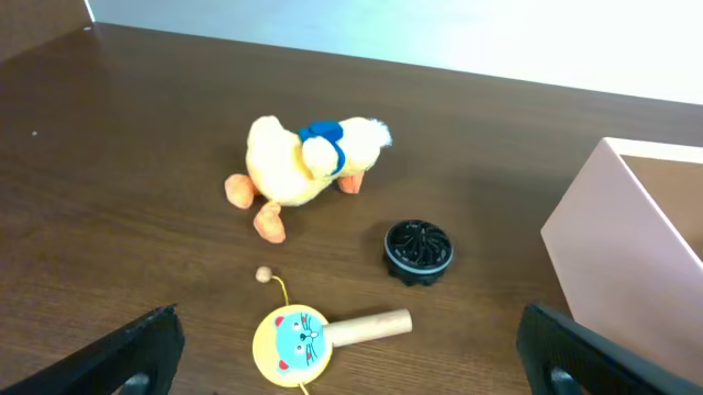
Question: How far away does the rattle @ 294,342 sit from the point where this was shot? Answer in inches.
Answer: 8.6 in

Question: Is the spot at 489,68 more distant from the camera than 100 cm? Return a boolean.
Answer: false

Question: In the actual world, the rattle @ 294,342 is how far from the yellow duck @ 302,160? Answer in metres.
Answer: 0.134 m

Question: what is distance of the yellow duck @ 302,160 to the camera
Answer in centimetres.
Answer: 28.1 cm

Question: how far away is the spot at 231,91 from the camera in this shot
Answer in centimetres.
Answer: 47.2 cm

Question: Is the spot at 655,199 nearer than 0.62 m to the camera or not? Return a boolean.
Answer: true

